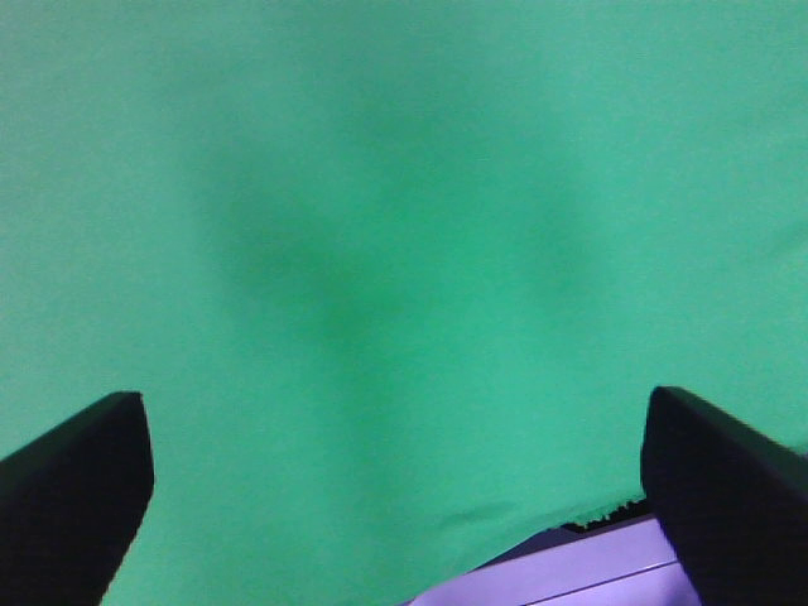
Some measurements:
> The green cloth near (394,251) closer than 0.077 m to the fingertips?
no
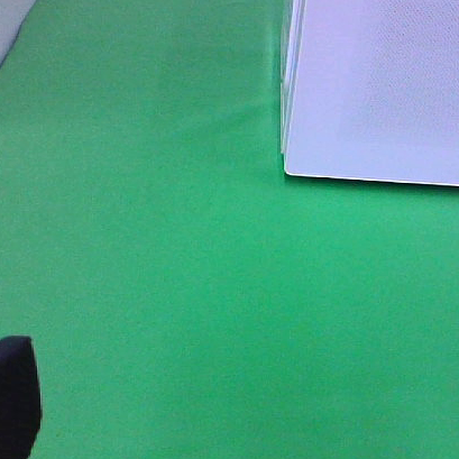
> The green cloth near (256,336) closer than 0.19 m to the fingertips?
no
